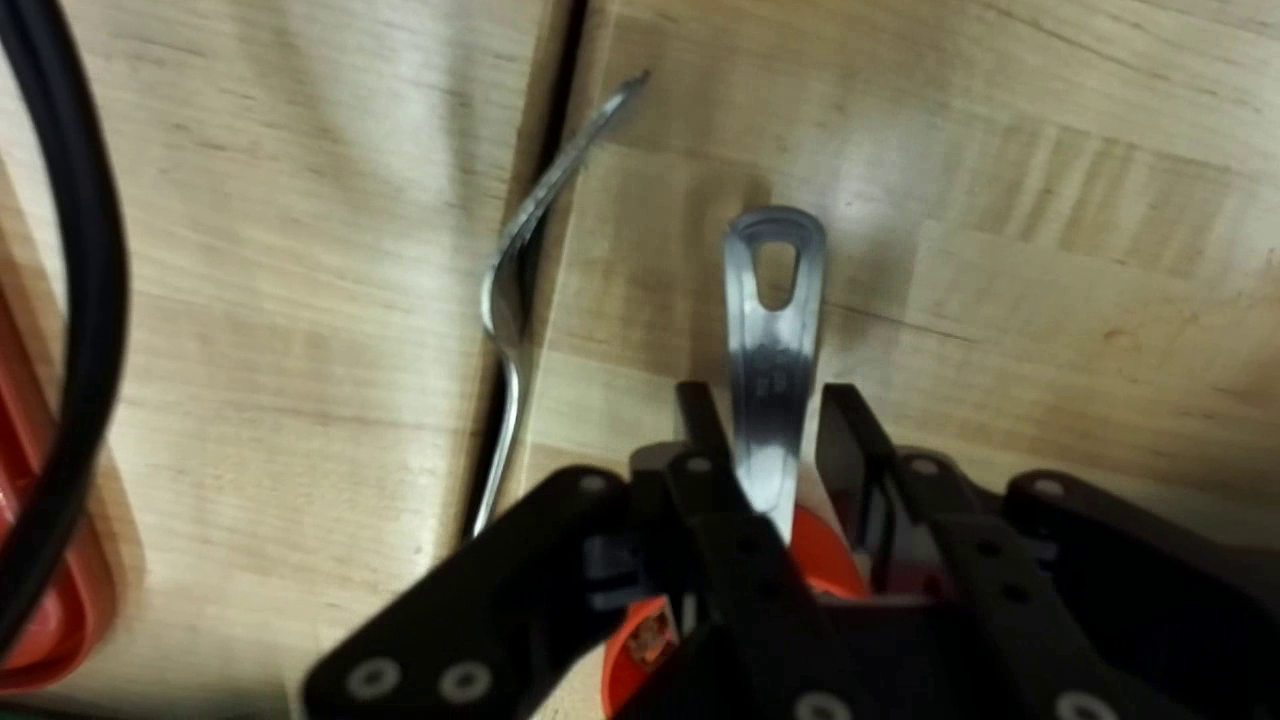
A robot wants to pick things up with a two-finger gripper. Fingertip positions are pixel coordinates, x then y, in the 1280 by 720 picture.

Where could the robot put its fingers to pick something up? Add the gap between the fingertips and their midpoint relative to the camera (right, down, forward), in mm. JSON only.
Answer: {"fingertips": [[457, 212], [574, 259]], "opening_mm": 28, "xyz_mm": [-28, -28, 164]}

